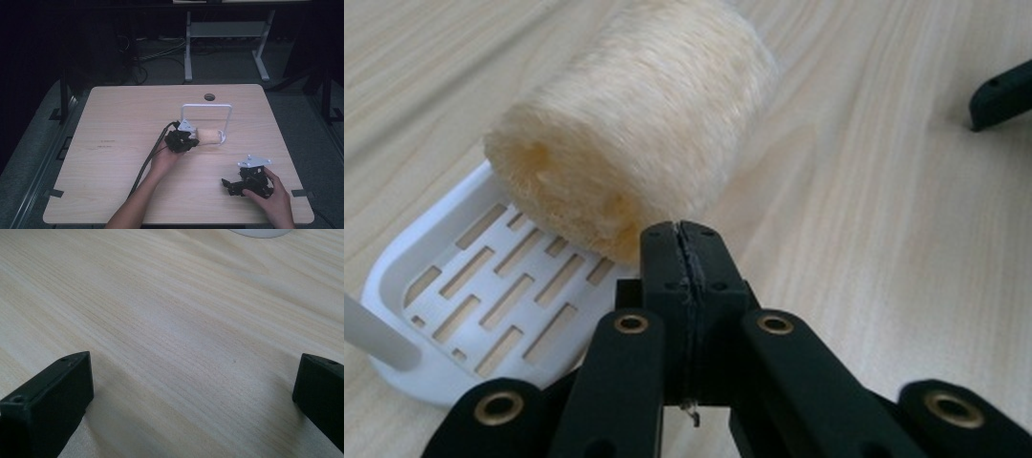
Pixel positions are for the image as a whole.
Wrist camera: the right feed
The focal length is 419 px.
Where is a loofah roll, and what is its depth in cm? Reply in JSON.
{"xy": [634, 124], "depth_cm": 10.2}
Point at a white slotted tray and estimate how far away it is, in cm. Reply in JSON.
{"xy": [440, 326], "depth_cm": 13.1}
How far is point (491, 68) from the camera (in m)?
0.20
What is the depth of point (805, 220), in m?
0.17
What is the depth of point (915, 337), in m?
0.14
